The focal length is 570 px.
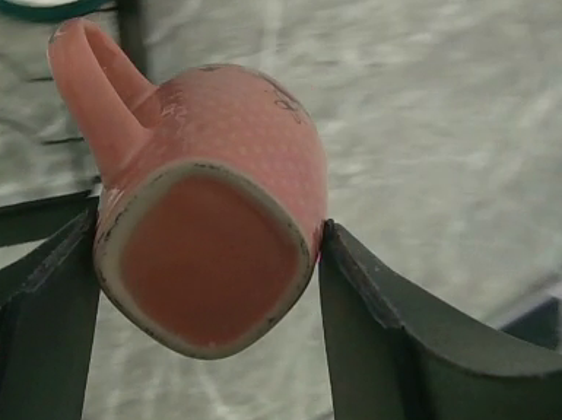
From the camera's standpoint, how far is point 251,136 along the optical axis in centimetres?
12.6

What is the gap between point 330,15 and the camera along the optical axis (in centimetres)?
40.2

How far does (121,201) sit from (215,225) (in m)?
0.020

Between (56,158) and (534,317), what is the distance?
517mm

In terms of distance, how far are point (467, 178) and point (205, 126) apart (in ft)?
1.437

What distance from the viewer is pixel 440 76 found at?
472mm

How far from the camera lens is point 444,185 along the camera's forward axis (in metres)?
0.509

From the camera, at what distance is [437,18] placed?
0.453m

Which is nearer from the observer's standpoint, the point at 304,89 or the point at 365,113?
the point at 304,89

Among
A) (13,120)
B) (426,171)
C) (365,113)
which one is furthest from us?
(426,171)

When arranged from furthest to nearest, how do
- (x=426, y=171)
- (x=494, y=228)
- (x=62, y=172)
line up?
1. (x=494, y=228)
2. (x=426, y=171)
3. (x=62, y=172)

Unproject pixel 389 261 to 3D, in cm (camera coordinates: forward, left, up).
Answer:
(50.1, -9.1, -4.3)

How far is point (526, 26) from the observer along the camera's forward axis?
507 millimetres

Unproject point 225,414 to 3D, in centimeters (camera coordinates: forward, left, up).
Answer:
(45.8, 4.4, -16.0)

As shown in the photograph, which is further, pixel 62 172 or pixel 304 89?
pixel 304 89

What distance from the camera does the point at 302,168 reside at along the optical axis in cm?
13.5

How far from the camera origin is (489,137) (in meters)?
0.522

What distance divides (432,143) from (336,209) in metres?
0.106

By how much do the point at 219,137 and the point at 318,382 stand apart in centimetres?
41.4

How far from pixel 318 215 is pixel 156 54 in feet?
0.815

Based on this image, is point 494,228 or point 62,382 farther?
point 494,228

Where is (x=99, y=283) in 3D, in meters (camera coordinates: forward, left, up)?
(0.125, 0.040, -0.016)

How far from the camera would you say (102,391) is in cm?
39.6
